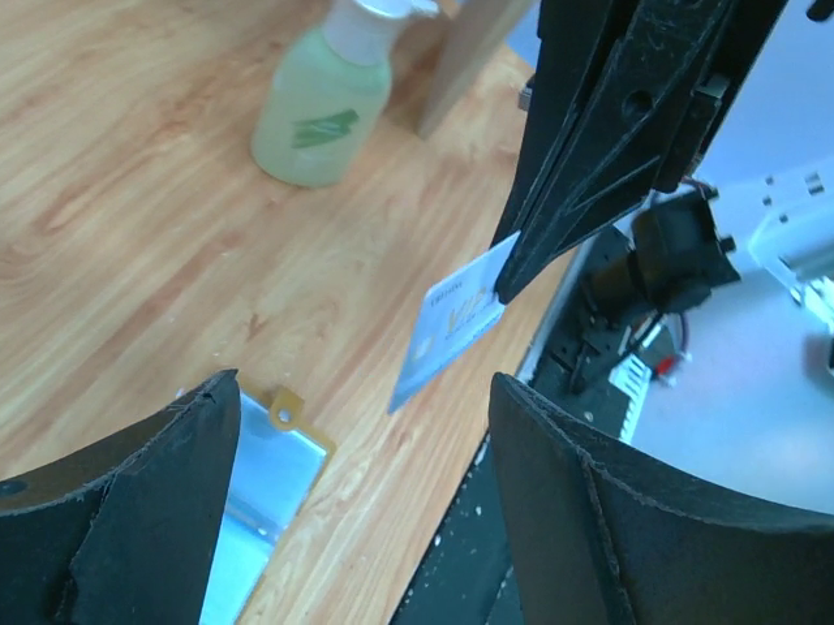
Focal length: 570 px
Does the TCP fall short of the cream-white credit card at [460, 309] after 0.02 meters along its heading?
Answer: Yes.
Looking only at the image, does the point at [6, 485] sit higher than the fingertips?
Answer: No.
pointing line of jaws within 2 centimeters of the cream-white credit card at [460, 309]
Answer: No.
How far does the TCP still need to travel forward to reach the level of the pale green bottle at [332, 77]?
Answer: About 11.3 inches.
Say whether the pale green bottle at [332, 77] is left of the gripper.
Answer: Yes.
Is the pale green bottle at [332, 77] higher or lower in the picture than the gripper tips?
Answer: Higher.
